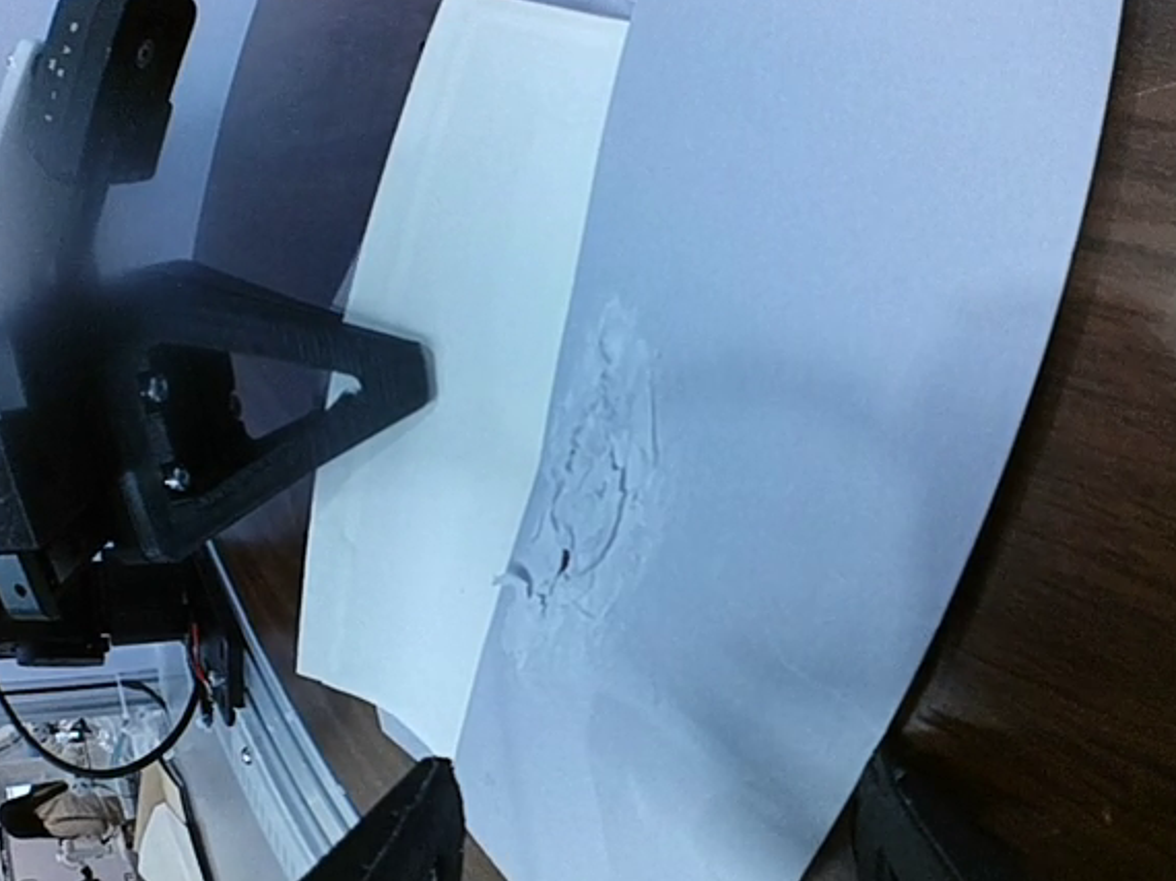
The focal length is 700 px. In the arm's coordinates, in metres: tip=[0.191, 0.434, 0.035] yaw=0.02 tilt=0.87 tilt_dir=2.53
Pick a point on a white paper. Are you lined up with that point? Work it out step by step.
White paper: at (475, 234)
Going straight down, the gripper lands at: (748, 756)
Gap right in the picture ≈ -0.060 m
Gap up in the picture ≈ 0.100 m
Picture right, in the arm's axes = (cos(yaw), sin(yaw)) = (cos(0.02), sin(0.02)) = (1.000, 0.020)
Picture up, in the arm's axes = (-sin(yaw), cos(yaw)) = (-0.020, 1.000)
Move = gap right · picture right + gap up · picture up = -0.060 · (1.000, 0.020) + 0.100 · (-0.020, 1.000) = (-0.062, 0.099) m
Target = tip + move = (0.191, 0.434) + (-0.062, 0.099) = (0.129, 0.533) m
Distance to move = √((-0.062)² + 0.099²) = 0.117 m
Lined up (within 0.02 m)? 0.117 ≥ 0.02, so no
